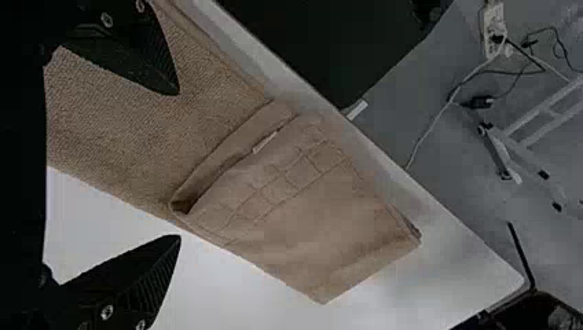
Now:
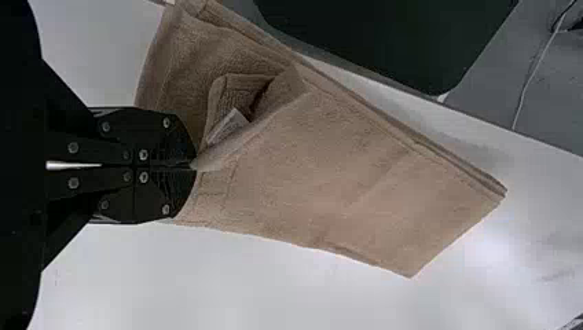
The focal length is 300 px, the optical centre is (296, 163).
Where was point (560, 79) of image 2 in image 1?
[446, 145]
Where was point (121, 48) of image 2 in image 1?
out of view
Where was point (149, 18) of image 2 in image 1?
out of view
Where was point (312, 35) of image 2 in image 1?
out of view
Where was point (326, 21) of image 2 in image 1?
out of view
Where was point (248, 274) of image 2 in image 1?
out of view
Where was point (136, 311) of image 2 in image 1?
out of view
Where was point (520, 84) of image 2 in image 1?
[415, 138]
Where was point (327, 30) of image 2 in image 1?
out of view
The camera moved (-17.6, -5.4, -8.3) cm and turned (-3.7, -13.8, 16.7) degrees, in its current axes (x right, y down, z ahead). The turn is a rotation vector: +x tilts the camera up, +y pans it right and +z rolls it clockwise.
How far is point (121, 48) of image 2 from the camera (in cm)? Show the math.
In image 1: out of view, so can't triangulate
Depth ≈ 21.3 cm
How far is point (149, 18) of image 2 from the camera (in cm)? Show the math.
In image 1: out of view, so can't triangulate
Depth ≈ 20.5 cm
